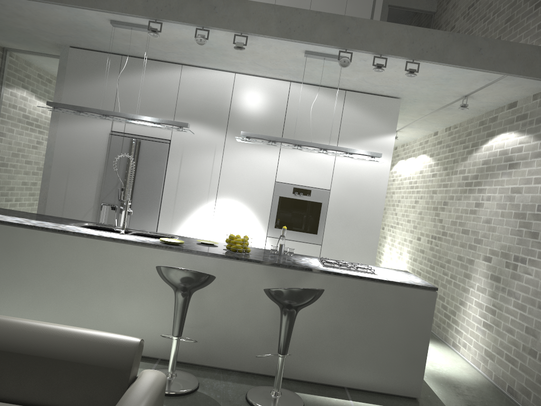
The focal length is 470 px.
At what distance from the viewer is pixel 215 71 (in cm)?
585

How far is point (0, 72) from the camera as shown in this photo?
650 cm

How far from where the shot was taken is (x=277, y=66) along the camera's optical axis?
5325 mm

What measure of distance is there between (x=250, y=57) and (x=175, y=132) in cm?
141

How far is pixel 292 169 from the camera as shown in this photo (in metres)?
5.88

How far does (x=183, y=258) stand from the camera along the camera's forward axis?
13.1ft

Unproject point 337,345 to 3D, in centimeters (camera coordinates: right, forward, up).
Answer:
(57, 401, -122)

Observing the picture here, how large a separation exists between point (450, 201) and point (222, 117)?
3408mm

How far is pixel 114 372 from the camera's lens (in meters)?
2.29

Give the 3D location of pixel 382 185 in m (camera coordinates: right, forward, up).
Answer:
(1.40, 5.88, 0.22)

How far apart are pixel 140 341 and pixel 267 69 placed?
3920 millimetres

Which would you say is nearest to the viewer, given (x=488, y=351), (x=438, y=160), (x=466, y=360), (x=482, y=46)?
(x=482, y=46)

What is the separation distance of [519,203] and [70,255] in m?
4.36

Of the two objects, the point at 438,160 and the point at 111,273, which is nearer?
the point at 111,273

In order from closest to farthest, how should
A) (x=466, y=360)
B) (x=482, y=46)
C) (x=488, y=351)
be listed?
(x=482, y=46), (x=488, y=351), (x=466, y=360)

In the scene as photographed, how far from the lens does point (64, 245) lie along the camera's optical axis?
3987 mm

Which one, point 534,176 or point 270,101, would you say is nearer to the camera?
point 534,176

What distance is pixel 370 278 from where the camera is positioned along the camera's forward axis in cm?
400

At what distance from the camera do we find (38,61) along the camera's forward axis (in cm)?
650

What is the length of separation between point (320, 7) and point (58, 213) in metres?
5.34

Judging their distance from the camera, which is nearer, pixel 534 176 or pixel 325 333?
pixel 325 333

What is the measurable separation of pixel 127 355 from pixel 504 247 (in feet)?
13.6

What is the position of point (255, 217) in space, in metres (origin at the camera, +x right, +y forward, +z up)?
(-0.18, 5.89, -0.18)
